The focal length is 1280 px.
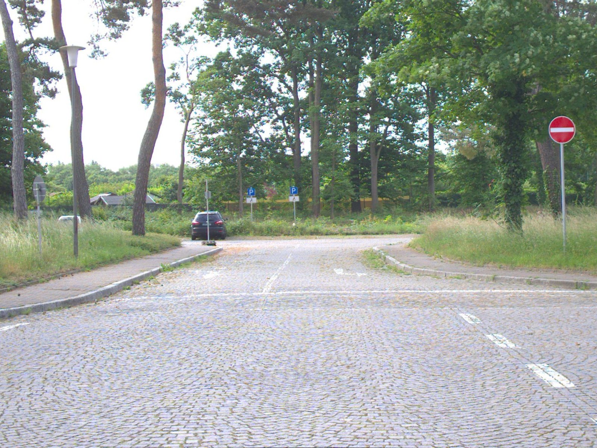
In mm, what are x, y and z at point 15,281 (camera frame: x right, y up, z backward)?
(-5382, -1082, -24383)

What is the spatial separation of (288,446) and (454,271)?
21.6 metres

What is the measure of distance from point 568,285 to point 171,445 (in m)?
18.0

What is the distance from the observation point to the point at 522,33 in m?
31.4

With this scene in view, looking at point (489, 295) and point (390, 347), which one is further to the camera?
point (489, 295)

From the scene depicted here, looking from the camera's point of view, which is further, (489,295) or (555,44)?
(555,44)

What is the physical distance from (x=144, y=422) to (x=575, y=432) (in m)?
3.00

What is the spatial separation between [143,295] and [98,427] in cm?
1525

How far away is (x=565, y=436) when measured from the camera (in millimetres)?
8271

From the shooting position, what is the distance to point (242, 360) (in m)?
12.6

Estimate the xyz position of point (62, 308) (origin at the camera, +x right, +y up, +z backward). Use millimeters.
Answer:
(-3912, -1390, -21209)

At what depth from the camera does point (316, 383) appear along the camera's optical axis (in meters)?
10.9

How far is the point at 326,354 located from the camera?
42.9 feet

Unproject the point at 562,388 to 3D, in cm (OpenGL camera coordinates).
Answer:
(217, -134, -1050)

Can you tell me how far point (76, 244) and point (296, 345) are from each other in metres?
18.7

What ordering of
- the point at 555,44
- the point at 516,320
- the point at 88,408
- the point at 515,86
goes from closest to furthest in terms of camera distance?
the point at 88,408, the point at 516,320, the point at 555,44, the point at 515,86

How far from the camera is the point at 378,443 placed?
26.6 ft

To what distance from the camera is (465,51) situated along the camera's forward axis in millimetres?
33654

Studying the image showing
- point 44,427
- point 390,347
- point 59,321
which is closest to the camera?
point 44,427

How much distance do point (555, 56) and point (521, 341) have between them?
16.0m

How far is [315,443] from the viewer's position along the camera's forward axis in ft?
26.7

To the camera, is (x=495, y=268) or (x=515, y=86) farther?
(x=515, y=86)

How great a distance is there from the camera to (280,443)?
810cm
